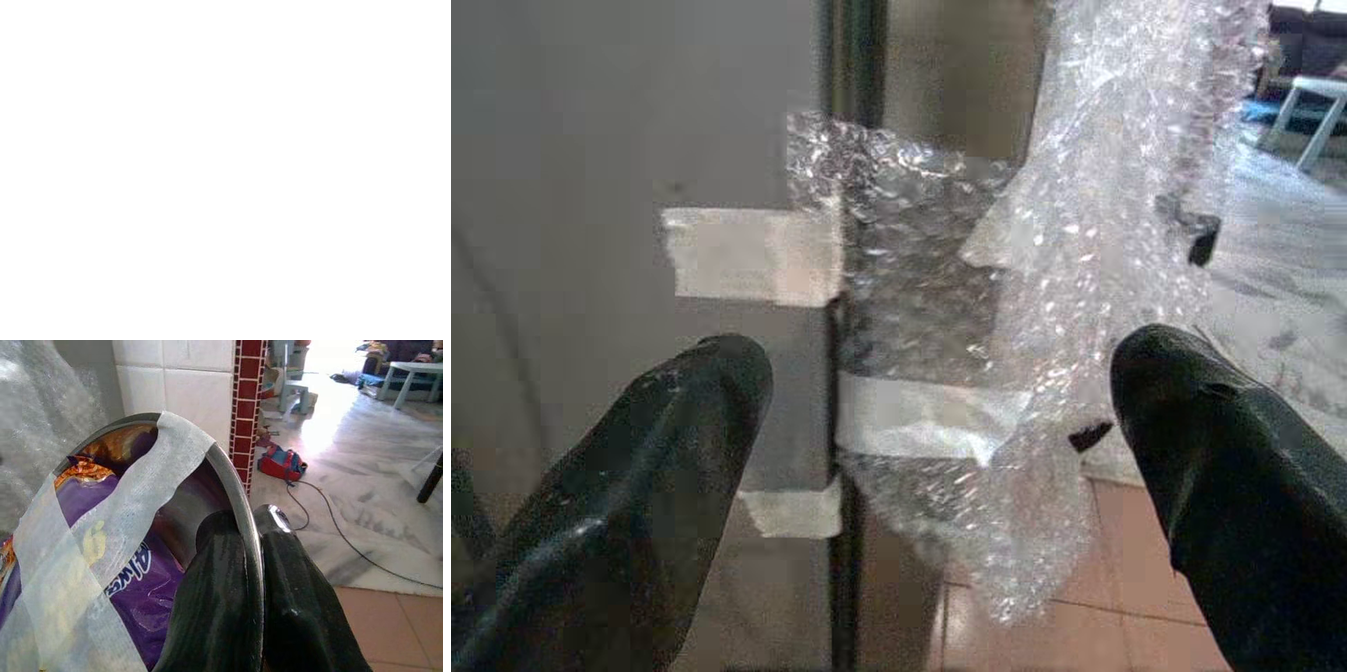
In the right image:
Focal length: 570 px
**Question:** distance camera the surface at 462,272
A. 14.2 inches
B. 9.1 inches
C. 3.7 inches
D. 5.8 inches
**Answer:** B. 9.1 inches

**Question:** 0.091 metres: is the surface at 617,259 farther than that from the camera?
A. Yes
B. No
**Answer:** A. Yes

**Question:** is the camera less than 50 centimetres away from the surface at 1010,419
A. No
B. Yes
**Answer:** B. Yes

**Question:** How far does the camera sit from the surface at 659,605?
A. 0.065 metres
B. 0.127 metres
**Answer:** A. 0.065 metres

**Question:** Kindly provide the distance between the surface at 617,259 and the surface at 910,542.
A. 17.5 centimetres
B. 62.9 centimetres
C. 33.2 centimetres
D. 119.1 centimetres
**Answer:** A. 17.5 centimetres

